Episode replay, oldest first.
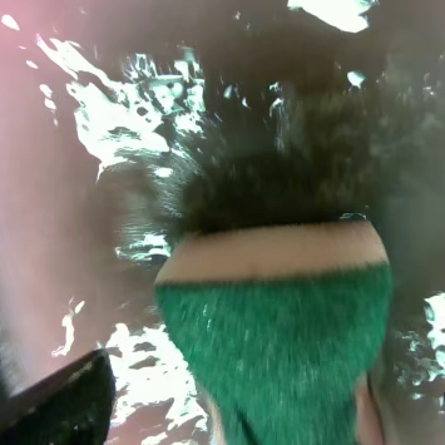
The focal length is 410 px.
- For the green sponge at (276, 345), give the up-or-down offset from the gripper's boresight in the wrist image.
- up by 1.1 cm
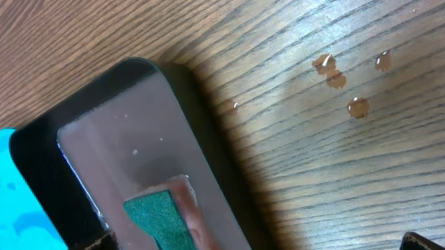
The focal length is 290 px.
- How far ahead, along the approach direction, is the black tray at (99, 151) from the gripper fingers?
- 16.5 cm
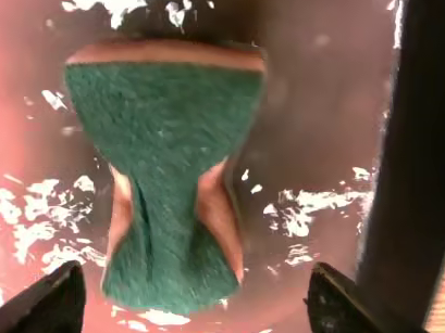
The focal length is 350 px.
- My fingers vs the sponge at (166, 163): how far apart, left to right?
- left by 0.8 cm
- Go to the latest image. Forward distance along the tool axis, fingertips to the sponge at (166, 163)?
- 1.7 cm
